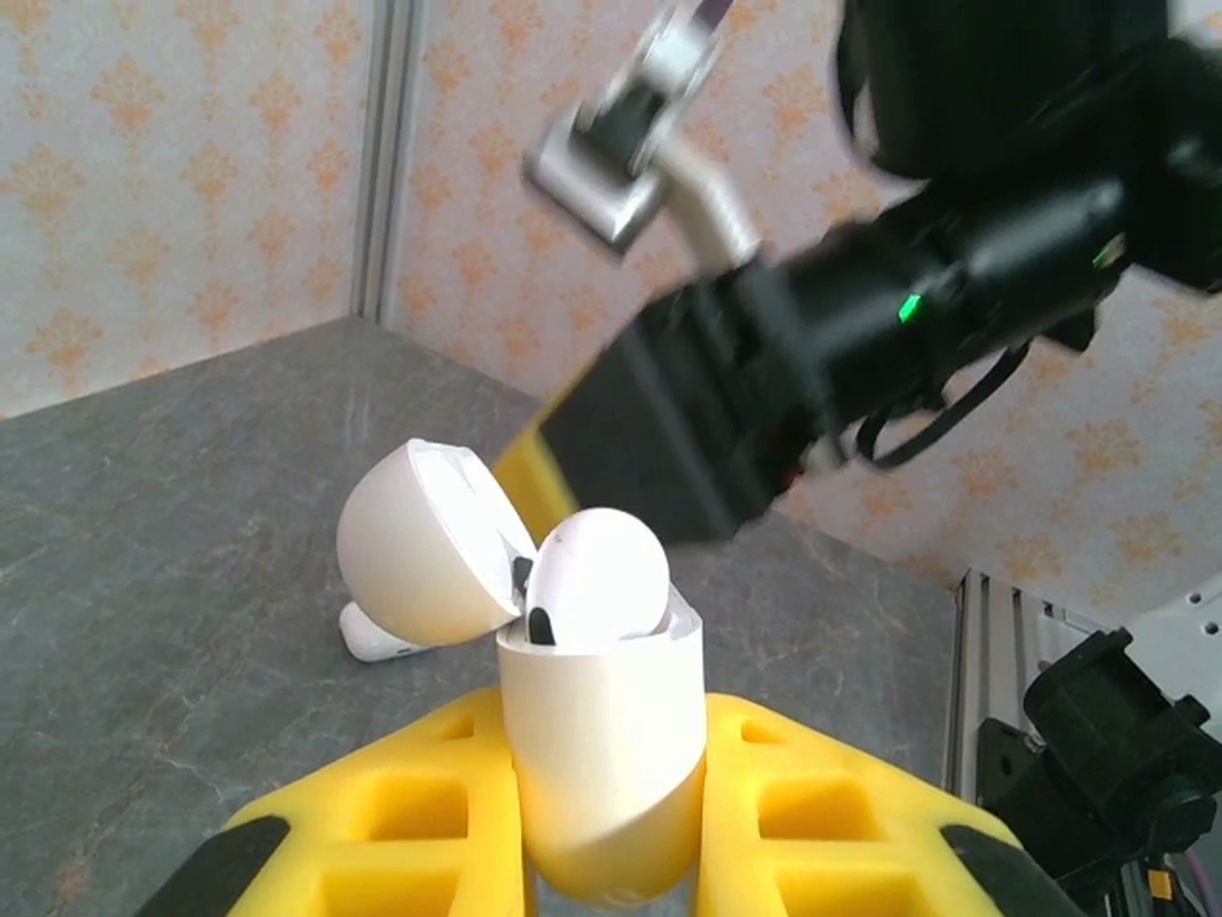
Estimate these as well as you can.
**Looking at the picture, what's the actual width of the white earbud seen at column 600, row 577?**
1.4 cm

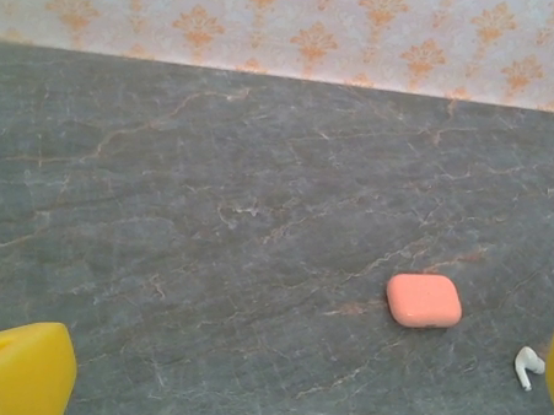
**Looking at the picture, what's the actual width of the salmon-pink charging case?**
6.0 cm

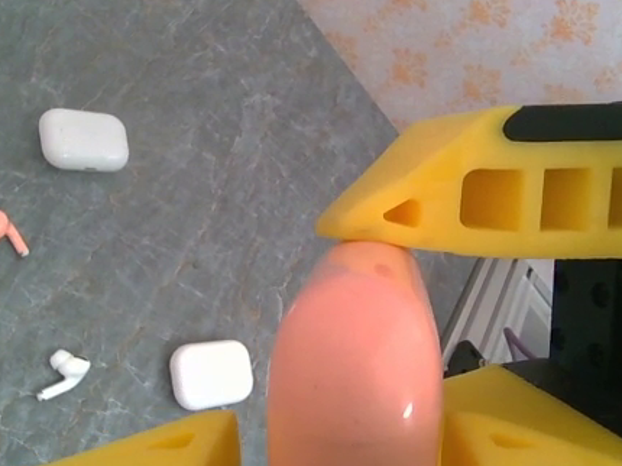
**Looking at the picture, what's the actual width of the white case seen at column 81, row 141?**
5.7 cm

